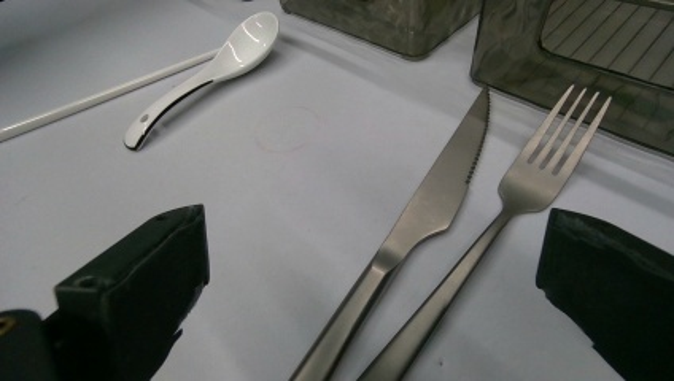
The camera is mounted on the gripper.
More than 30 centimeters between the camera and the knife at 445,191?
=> No.
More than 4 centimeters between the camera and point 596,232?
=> Yes.
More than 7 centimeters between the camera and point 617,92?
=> Yes.
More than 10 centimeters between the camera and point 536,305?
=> Yes.
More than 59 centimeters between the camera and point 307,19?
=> No.
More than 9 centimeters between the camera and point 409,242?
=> Yes.
